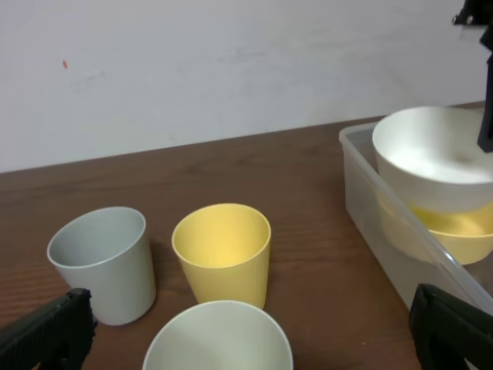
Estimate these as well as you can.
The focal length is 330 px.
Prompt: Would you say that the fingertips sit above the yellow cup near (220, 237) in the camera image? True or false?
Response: False

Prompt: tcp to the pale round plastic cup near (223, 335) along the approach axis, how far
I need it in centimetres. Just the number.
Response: 7.8

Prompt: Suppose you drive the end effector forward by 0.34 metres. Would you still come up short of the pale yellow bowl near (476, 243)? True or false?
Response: False

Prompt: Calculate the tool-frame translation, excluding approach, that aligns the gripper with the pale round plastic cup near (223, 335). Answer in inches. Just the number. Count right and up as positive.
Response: -0.5, -4.2

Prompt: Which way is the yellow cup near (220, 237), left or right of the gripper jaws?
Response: left

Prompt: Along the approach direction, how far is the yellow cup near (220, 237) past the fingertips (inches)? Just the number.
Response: 7.0

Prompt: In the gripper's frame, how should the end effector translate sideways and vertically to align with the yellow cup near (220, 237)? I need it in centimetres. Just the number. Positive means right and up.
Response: -2.2, -10.2

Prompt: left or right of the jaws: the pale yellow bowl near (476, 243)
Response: right

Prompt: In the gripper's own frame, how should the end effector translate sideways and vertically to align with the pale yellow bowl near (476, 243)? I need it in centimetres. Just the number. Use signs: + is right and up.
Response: 19.3, -9.2

